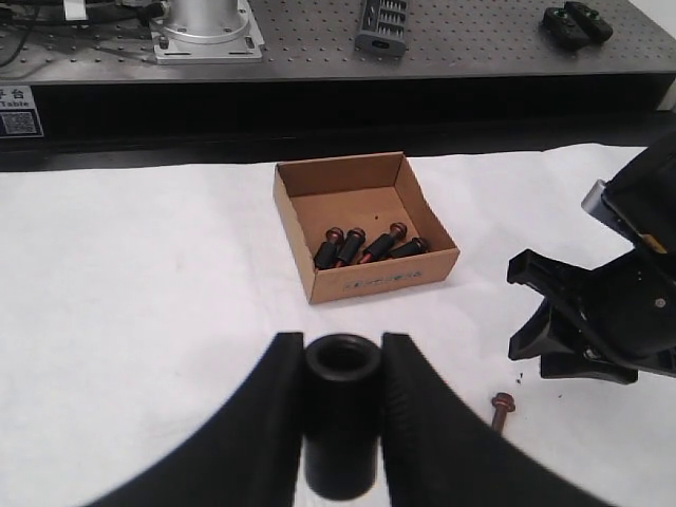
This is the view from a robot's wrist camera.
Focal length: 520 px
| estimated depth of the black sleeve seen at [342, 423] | 10.5 centimeters |
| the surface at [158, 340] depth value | 45.1 centimeters |
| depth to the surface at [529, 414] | 46.7 centimeters |
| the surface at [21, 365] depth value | 41.7 centimeters |
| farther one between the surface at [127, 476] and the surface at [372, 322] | the surface at [372, 322] |
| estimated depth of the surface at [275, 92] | 65.8 centimeters |
